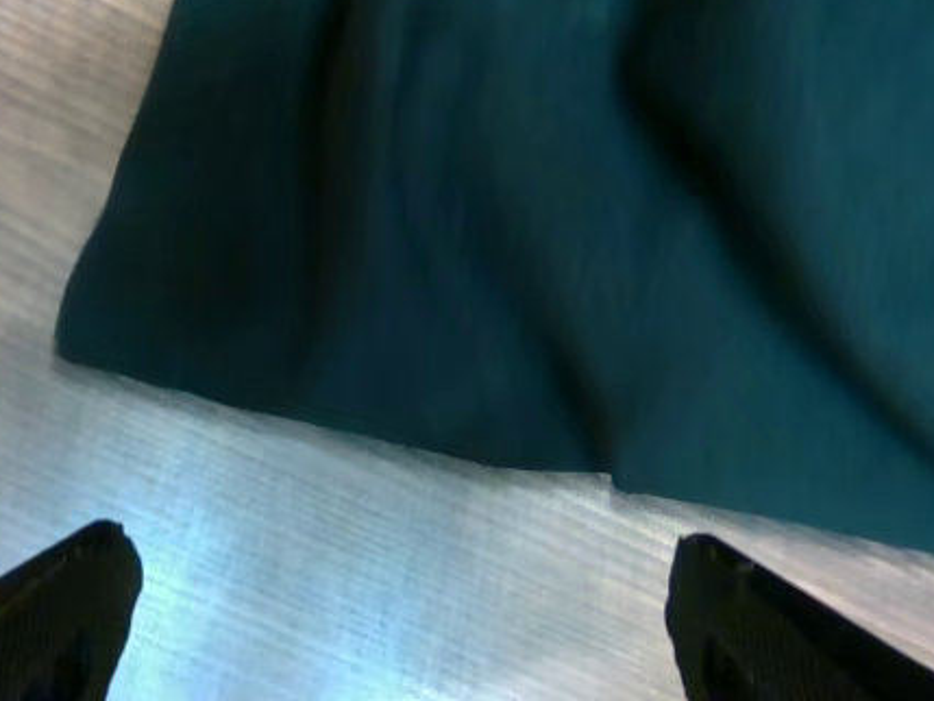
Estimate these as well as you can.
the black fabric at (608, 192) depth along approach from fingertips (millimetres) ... 63
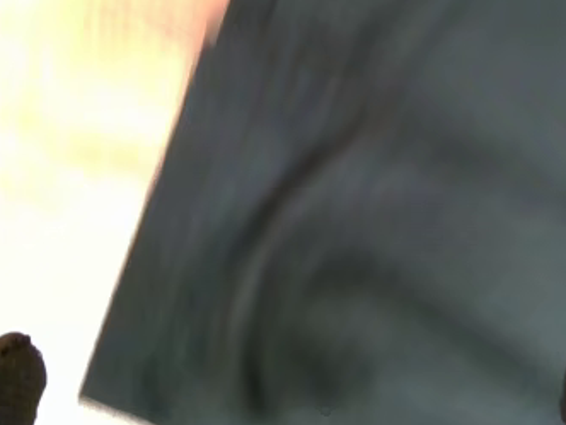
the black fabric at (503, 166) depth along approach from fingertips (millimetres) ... 102
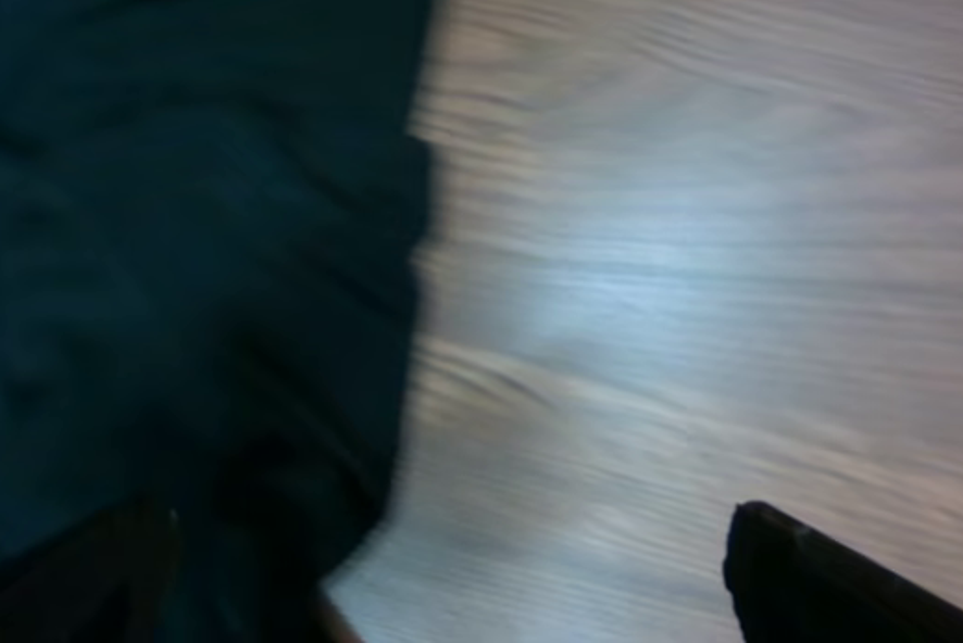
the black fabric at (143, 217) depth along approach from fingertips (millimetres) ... 165
